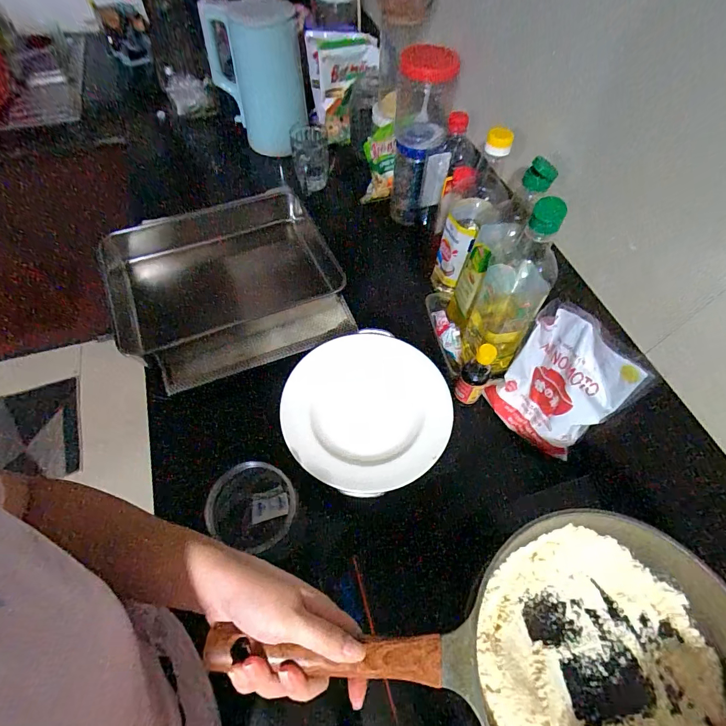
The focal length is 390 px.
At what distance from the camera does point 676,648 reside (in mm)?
359

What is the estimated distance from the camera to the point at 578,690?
1.123 feet

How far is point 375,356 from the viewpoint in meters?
0.54

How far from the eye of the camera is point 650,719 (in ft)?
1.09

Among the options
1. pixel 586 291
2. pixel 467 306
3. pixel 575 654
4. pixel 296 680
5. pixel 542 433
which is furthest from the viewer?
pixel 467 306

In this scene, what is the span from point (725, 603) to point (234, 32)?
123.8cm

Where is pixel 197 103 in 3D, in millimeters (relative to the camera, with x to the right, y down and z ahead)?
(-477, -750, 1125)

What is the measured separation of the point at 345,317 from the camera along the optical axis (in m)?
0.67

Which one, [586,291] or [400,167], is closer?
[586,291]

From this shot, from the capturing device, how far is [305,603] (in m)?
0.29

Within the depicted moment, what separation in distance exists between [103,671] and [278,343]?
473 millimetres

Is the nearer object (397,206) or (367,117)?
(397,206)

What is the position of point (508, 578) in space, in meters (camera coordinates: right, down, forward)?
(0.142, 0.210, 0.379)

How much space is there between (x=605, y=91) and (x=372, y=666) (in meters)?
0.57

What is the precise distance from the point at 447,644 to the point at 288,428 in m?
0.27

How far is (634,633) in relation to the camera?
36.5cm

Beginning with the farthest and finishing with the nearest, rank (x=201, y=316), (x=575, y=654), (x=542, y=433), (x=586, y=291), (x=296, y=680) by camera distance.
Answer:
(x=201, y=316) > (x=542, y=433) > (x=586, y=291) > (x=575, y=654) > (x=296, y=680)

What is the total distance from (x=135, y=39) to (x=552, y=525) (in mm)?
1687

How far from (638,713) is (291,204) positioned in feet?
2.80

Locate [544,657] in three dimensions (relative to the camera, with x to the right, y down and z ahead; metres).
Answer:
(0.163, 0.265, 0.351)

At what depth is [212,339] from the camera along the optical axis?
0.64m

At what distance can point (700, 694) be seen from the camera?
34.1cm

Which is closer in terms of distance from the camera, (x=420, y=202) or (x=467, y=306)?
(x=467, y=306)
